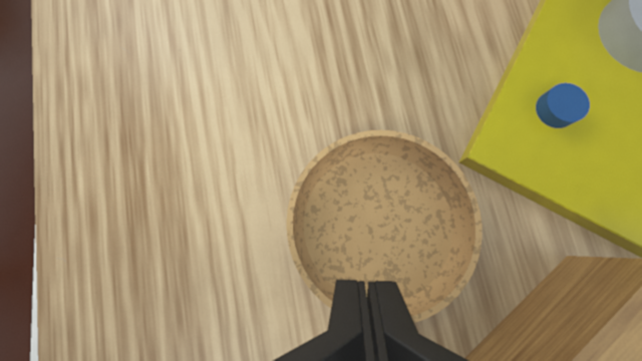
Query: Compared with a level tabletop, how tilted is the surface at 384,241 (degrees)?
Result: 0°.
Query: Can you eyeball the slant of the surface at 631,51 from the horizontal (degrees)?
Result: 90°.
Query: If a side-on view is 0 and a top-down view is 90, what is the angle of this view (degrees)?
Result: 79°.
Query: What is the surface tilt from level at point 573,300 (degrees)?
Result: 90°.
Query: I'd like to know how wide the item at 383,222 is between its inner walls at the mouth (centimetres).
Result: 7 centimetres.
